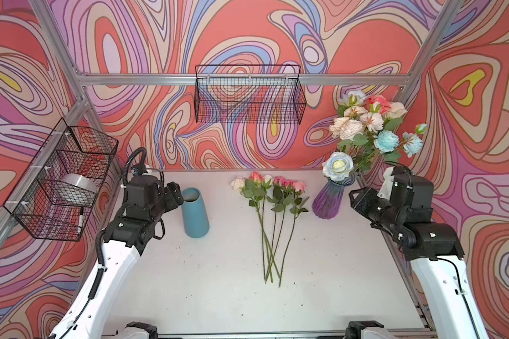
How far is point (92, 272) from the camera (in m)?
0.458
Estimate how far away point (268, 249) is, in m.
0.963
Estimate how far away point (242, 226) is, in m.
1.026
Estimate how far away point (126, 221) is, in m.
0.520
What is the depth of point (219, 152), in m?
1.203
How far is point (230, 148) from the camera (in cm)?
119.8
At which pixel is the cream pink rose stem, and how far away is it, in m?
(397, 110), 0.827 m
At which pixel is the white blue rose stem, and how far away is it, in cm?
(355, 98), 82.5 cm
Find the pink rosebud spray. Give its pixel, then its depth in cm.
(377, 103), 77.3 cm
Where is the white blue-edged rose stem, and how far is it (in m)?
(339, 165), 0.722 m
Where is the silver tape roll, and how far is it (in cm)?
(75, 187), 70.4 cm
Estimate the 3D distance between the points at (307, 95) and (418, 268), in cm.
76.8
